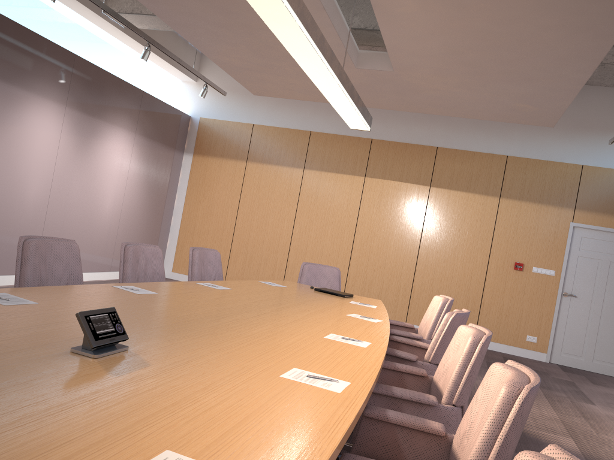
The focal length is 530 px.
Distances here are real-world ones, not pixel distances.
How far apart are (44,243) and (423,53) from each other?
356cm

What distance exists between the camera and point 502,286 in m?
8.26

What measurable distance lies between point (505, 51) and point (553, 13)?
0.80m

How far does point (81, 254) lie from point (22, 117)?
7.17 ft

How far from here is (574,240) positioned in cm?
807

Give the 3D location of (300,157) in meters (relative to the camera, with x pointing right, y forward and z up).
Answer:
(-0.12, 9.27, 1.27)

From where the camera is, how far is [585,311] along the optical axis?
26.2 ft

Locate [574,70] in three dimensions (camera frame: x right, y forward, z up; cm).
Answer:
(233, 464, 139)

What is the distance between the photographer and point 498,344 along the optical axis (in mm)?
8241

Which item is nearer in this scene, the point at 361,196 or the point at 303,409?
the point at 303,409

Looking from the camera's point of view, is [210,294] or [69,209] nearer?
[210,294]

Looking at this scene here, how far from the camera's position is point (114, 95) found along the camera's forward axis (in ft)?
25.5

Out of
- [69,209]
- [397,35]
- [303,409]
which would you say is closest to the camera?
[303,409]

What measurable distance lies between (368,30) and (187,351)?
5186 mm

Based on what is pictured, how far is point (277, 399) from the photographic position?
1.67m

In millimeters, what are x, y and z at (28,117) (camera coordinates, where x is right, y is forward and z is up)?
(-3337, 6370, 1347)

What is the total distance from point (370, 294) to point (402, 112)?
307cm

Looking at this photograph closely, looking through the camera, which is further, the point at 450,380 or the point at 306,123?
the point at 306,123

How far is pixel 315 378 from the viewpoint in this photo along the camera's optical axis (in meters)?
1.99

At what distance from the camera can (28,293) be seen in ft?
8.54

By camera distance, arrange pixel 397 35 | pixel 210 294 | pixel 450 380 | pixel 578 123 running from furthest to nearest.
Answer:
pixel 578 123 > pixel 397 35 > pixel 210 294 > pixel 450 380

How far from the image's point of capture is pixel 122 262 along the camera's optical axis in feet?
13.6

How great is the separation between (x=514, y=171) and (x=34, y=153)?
22.4 feet
